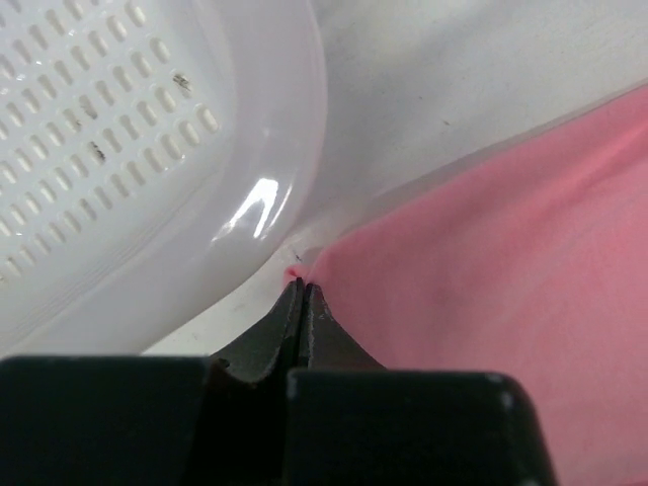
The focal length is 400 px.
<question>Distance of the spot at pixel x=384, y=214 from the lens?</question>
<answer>Roughly 16.3 cm.</answer>
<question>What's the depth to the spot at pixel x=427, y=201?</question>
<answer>It's roughly 15.7 cm from the lens.</answer>
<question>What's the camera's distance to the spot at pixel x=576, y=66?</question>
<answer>Its depth is about 14.5 cm.</answer>
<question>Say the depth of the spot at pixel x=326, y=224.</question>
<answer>That's 16.7 cm.</answer>
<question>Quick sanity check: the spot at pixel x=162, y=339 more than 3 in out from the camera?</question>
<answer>yes</answer>
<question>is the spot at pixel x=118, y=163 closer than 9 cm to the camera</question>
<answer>no</answer>
